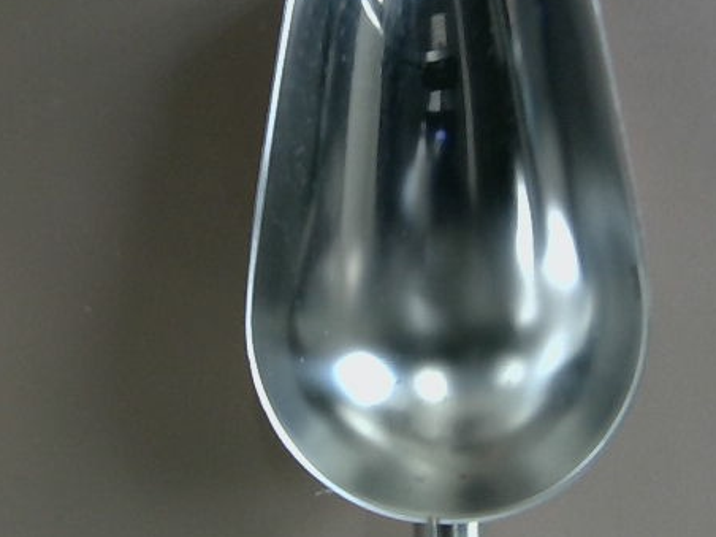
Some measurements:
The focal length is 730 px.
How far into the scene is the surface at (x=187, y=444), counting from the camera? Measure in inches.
8.8

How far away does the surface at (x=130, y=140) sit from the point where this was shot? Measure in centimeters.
19.7

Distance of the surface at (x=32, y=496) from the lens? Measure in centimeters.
22.9

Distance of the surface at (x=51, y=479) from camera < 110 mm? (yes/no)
No.

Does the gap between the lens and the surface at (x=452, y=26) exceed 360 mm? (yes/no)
No.

